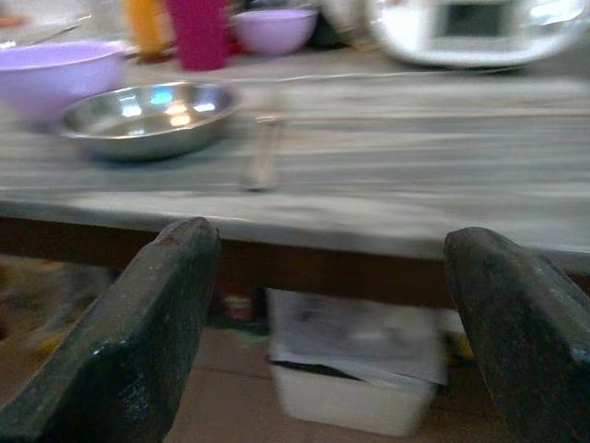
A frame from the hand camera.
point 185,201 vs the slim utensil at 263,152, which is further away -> the slim utensil at 263,152
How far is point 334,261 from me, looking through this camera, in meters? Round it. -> 0.23m
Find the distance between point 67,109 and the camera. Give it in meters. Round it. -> 0.33m
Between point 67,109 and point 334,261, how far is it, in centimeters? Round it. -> 28cm
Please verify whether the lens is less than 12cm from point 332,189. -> no
